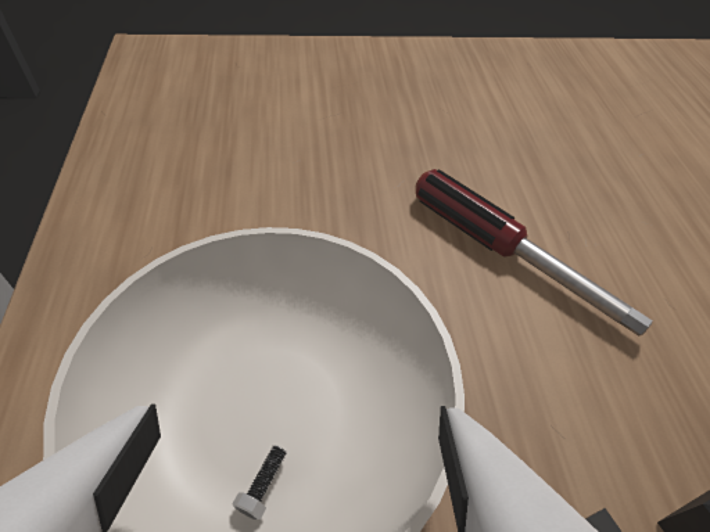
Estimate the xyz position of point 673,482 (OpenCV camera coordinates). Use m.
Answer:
(0.118, 0.081, 0.185)

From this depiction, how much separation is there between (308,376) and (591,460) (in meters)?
0.113

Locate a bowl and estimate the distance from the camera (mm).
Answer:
[265, 380], 196 mm

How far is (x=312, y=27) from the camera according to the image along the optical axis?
187.8cm

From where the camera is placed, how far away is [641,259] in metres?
0.254

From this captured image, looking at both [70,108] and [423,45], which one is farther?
[70,108]

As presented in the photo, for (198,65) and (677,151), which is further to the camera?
(198,65)

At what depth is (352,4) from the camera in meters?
2.011

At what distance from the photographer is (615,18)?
2.074 meters

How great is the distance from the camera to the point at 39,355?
202 mm

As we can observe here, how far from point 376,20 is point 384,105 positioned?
1.832 m

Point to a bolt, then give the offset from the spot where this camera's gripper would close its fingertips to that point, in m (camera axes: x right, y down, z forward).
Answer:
(260, 485), offset (-0.016, 0.030, 0.028)

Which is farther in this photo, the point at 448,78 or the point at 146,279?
the point at 448,78

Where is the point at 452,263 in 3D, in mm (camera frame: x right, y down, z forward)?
(48, -1, 244)

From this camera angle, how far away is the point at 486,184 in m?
0.282

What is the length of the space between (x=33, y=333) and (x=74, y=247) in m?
0.047

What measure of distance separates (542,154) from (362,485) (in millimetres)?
224

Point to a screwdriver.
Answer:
(513,240)

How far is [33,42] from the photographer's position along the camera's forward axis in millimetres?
1697

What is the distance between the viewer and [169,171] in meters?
0.274
